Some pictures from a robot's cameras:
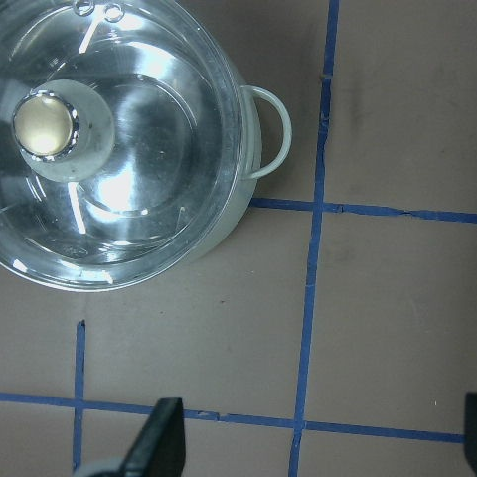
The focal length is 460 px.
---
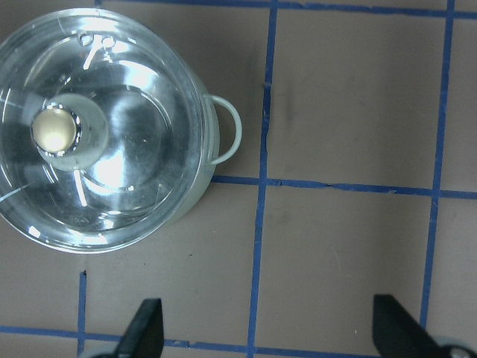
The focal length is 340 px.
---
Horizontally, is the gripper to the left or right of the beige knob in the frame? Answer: Right.
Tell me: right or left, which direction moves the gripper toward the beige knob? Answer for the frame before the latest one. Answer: Left.
